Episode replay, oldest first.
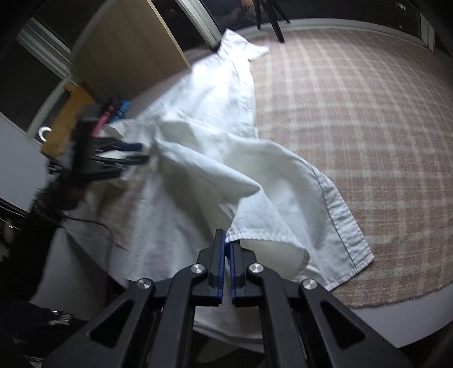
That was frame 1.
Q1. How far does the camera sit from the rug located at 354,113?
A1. 187 millimetres

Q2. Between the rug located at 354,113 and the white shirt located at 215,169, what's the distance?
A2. 218 millimetres

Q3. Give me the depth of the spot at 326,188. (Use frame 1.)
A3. 171 millimetres

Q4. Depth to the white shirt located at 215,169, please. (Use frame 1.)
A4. 187 millimetres

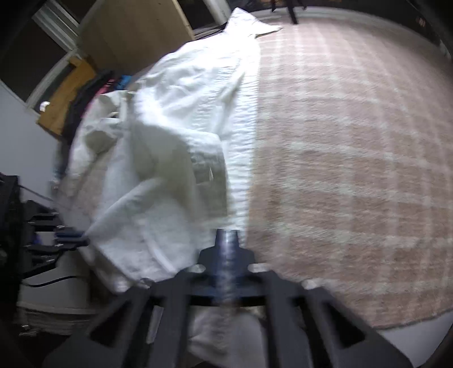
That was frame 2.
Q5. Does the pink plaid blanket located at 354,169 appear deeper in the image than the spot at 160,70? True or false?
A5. false

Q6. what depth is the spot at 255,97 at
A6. 195 millimetres

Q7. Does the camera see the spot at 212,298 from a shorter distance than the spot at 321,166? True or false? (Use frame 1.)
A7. true

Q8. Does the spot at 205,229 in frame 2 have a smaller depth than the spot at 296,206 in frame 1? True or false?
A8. true

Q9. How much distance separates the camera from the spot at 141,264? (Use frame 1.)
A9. 242 millimetres

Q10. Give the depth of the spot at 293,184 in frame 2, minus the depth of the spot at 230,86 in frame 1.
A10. -180 millimetres

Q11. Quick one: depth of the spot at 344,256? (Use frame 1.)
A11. 139 millimetres

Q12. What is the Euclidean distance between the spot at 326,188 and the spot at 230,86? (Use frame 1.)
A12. 280 millimetres

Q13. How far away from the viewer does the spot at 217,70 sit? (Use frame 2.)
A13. 243 millimetres

